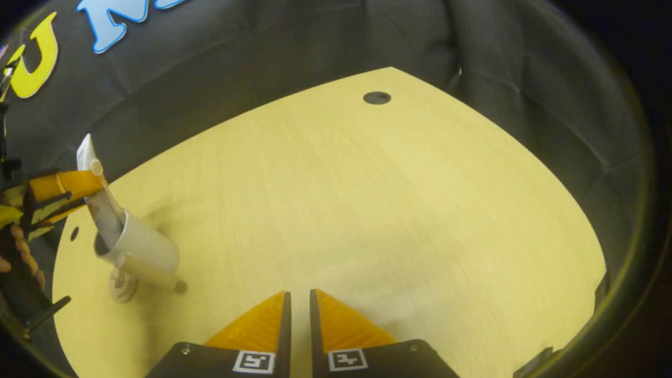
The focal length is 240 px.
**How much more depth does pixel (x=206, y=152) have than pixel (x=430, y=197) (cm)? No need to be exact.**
The depth gap between pixel (x=430, y=197) and the farther pixel (x=206, y=152) is 15 centimetres.

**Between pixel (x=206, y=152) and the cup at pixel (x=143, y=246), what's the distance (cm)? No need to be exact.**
From pixel (x=206, y=152) to the cup at pixel (x=143, y=246) it is 28 centimetres.

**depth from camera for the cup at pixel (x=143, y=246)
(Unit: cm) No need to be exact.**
The picture puts the cup at pixel (x=143, y=246) at a depth of 19 centimetres.

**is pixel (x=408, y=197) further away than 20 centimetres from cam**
Yes

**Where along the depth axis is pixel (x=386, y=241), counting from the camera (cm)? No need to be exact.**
Pixel (x=386, y=241) appears at a camera distance of 23 centimetres.

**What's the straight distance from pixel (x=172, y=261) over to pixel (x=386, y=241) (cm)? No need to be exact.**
The distance of pixel (x=172, y=261) from pixel (x=386, y=241) is about 27 centimetres.

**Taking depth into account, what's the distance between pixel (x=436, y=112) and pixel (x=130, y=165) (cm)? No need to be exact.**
distance from pixel (x=436, y=112) to pixel (x=130, y=165) is roughly 78 centimetres

